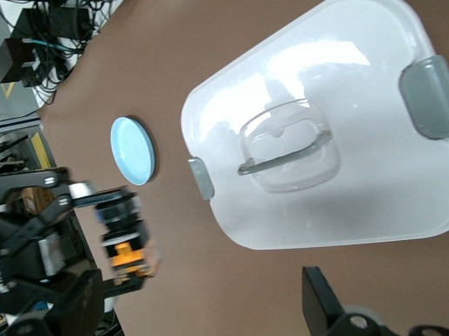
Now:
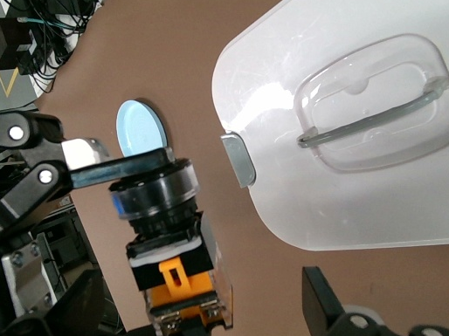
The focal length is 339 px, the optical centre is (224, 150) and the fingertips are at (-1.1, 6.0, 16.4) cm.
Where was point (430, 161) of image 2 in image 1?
[324, 187]
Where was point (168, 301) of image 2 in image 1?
[121, 263]
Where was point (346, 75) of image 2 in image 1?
[270, 123]
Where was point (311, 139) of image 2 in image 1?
[247, 168]
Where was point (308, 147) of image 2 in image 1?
[248, 172]
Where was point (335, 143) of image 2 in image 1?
[266, 171]
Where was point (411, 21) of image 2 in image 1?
[307, 91]
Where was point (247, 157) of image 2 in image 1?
[207, 177]
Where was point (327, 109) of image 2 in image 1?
[259, 146]
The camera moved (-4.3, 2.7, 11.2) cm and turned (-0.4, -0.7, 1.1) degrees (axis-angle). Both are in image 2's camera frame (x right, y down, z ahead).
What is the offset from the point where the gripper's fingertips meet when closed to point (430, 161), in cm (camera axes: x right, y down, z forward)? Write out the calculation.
Match in image 1: (324, 187)
Lens distortion: small
Without the rotation = (324, 187) rotated by (0.4, 0.7, -1.1) degrees = (329, 183)
Shift in x = 329 - 430 = -101 px
Pixels from centre = 329 - 224 = 105 px
Depth = (focal length * move right - pixels from centre * move ahead) / shift = (339 * (-4.3) - 105 * 11.2) / (-101) = (-1457.7 - 1176) / (-101) = -2633.7 / (-101) = 26.1 cm
Right of the camera = (x - centre x) * depth / focal length = (430 - 224) * 26.1 / 339 = 15.9 cm
Down from the camera = (y - centre y) * depth / focal length = (161 - 150) * 26.1 / 339 = 0.8 cm
Offset = (right, down, depth) - fingertips = (15.9, 0.8, 26.1) - (-1.1, 6.0, 16.4) = (17.0, -5.2, 9.7) cm
If I closed now, would that point be between the fingertips? no
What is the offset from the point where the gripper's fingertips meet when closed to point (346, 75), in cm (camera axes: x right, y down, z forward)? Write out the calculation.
Match in image 1: (270, 123)
Lens distortion: small
Without the rotation = (270, 123) rotated by (0.4, 0.7, -1.1) degrees = (274, 120)
Shift in x = 274 - 346 = -72 px
Pixels from centre = 274 - 224 = 50 px
Depth = (focal length * move right - pixels from centre * move ahead) / shift = (339 * (-4.3) - 50 * 11.2) / (-72) = (-1457.7 - 560) / (-72) = -2017.7 / (-72) = 28.0 cm
Right of the camera = (x - centre x) * depth / focal length = (346 - 224) * 28.0 / 339 = 10.1 cm
Down from the camera = (y - centre y) * depth / focal length = (75 - 150) * 28.0 / 339 = -6.2 cm
Offset = (right, down, depth) - fingertips = (10.1, -6.2, 28.0) - (-1.1, 6.0, 16.4) = (11.2, -12.2, 11.6) cm
If I closed now, would that point be between the fingertips? no
